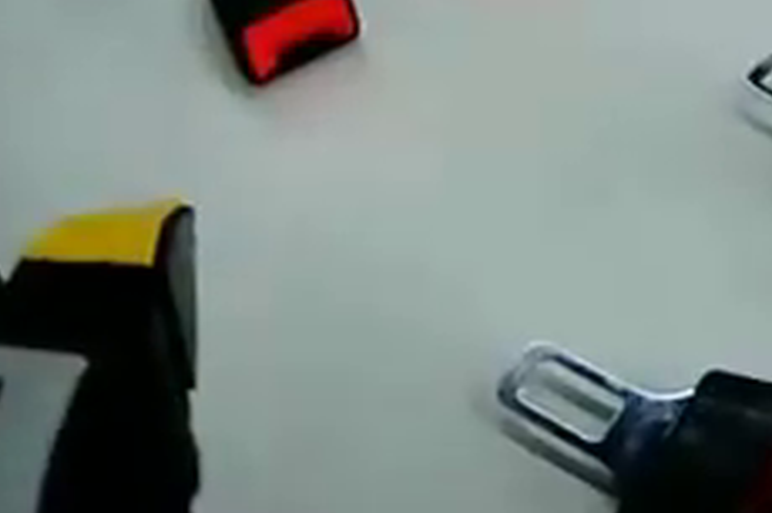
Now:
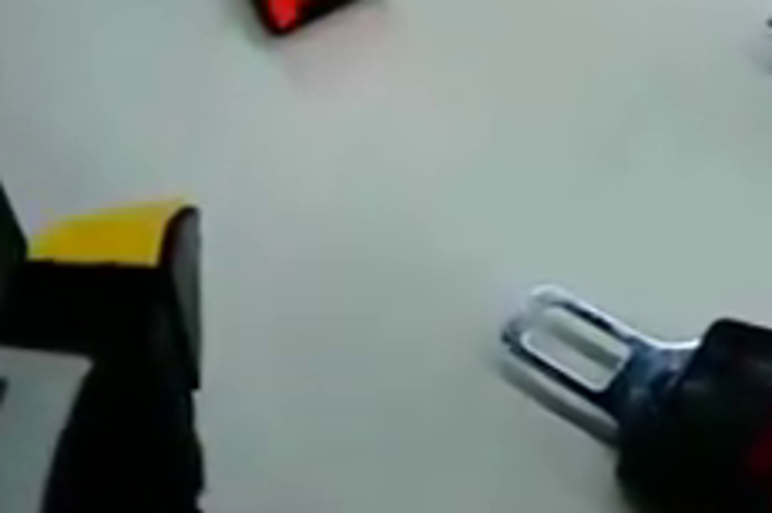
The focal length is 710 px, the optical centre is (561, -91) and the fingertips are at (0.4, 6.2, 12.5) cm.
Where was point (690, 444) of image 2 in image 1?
[685, 491]
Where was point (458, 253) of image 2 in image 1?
[445, 303]
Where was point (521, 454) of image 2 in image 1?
[518, 502]
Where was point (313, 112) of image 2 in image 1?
[295, 161]
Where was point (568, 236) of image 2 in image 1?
[554, 283]
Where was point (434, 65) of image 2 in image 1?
[414, 114]
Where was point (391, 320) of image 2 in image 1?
[383, 373]
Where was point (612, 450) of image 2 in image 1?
[611, 499]
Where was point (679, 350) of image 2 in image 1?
[672, 401]
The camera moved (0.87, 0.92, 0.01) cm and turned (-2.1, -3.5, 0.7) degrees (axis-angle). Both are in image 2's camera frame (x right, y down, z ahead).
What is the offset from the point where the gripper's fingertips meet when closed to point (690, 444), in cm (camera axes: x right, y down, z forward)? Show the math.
In image 1: (685, 491)
Lens distortion: too large to triangulate
Estimated depth ≈ 11.4 cm
Right of the camera ≈ 2.7 cm
Down from the camera ≈ 11.0 cm
Offset = (right, down, depth) - fingertips = (2.7, 11.0, 11.4) - (0.4, 6.2, 12.5) = (2.3, 4.8, -1.1) cm
Between the fingers? no
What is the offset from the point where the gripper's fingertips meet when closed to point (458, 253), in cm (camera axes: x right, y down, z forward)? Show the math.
In image 1: (445, 303)
Lens distortion: too large to triangulate
Estimated depth ≈ 17.9 cm
Right of the camera ≈ -2.9 cm
Down from the camera ≈ 9.5 cm
Offset = (right, down, depth) - fingertips = (-2.9, 9.5, 17.9) - (0.4, 6.2, 12.5) = (-3.3, 3.3, 5.4) cm
Between the fingers? no
